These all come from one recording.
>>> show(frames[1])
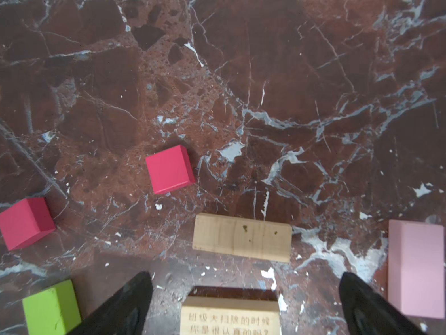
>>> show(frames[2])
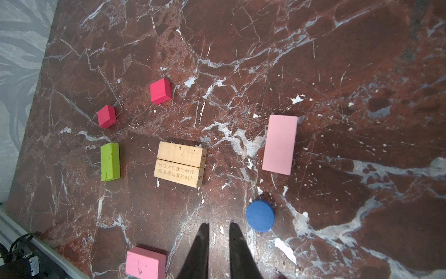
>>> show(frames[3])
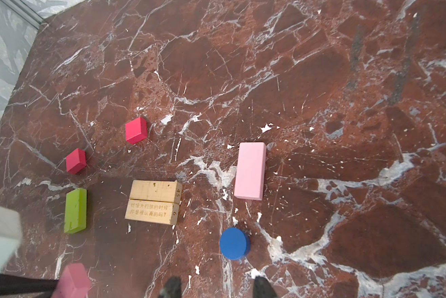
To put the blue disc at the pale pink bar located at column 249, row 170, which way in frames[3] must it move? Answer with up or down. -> up
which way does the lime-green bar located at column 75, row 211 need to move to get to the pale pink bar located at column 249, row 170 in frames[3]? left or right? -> right
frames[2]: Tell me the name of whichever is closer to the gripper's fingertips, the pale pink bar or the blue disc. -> the blue disc
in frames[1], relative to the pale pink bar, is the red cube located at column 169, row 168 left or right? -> left
